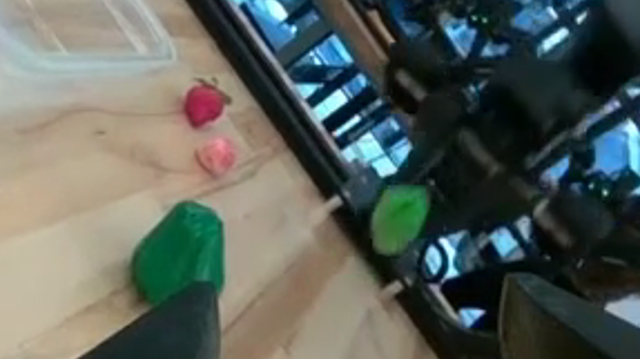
distance from camera to pixel 529,353 ... 9.5 centimeters.
closer to camera (pixel 137,161 vs pixel 565,337) ... Pixel 565,337.
distance from camera to pixel 558,204 ... 46.7 centimeters.
pixel 371,290 z distance from camera ... 70.9 centimeters.
depth of pixel 235,266 ... 49.1 centimeters.
